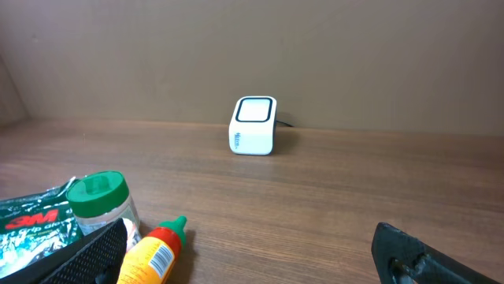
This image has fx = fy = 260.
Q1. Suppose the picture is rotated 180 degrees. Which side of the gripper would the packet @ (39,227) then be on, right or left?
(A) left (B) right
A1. B

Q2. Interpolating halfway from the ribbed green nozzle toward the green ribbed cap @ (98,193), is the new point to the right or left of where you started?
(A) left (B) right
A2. A

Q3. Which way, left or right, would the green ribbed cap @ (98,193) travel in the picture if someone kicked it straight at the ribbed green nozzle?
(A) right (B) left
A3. A

